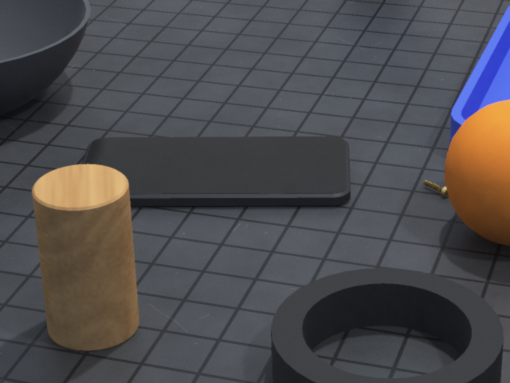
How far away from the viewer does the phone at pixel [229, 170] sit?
81.1 cm

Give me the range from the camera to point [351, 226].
76.7 cm

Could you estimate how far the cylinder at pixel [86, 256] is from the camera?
64.4 cm

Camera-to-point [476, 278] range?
71.8 cm

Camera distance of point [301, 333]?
63.5 cm

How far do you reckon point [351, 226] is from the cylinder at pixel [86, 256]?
17.9 cm

